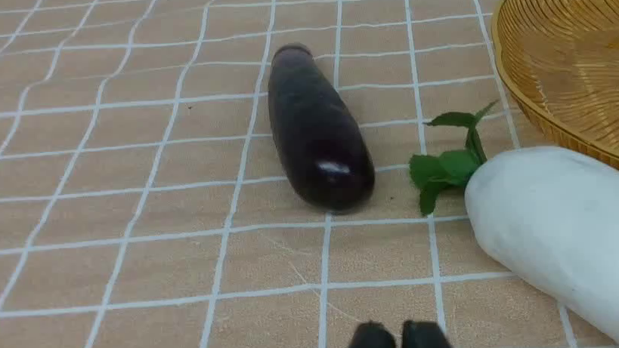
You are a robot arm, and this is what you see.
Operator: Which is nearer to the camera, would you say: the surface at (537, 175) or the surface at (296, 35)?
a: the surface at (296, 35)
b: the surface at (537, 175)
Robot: b
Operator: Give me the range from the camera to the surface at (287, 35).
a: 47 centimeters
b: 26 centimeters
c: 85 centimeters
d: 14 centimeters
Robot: a
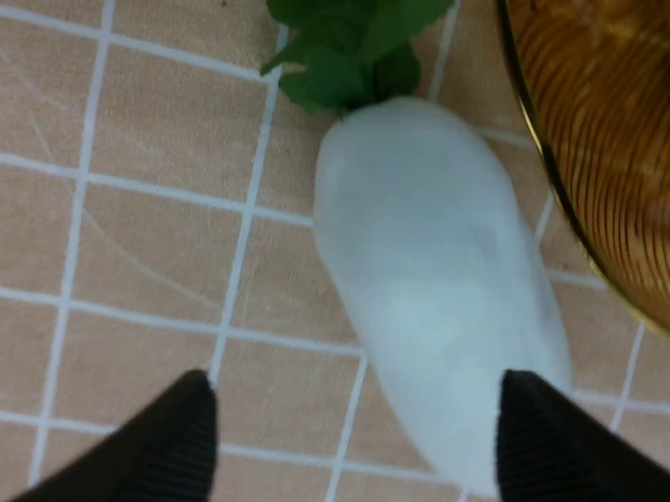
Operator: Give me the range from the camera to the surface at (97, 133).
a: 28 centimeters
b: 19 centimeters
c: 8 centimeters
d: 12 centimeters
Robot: b
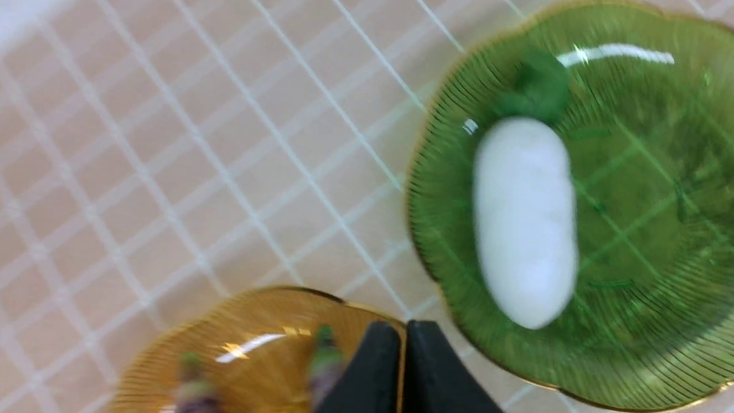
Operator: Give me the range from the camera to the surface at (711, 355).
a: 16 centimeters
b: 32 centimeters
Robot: b
